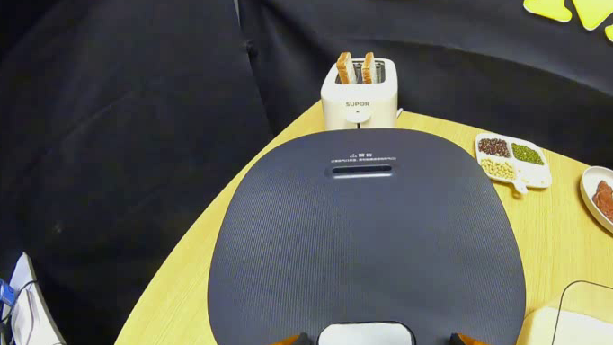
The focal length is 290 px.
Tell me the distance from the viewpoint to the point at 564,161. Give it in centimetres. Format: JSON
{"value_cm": 43.0}
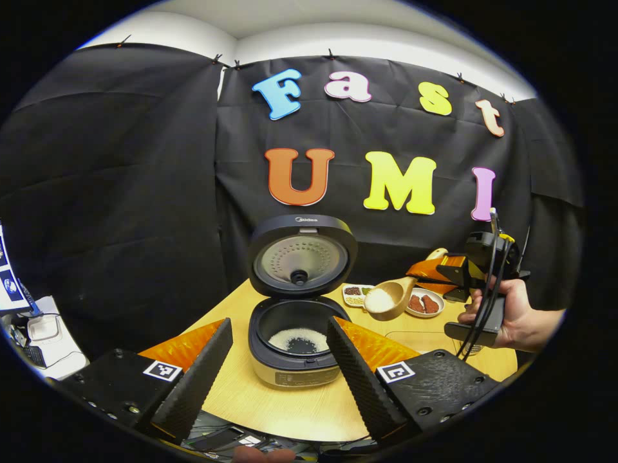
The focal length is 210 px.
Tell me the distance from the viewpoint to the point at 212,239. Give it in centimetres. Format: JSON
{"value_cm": 90.7}
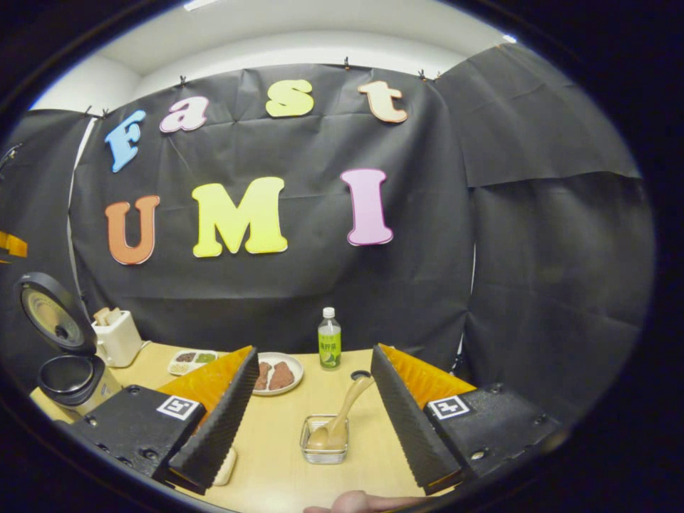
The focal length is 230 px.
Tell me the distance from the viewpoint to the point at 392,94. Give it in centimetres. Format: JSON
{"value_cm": 80.5}
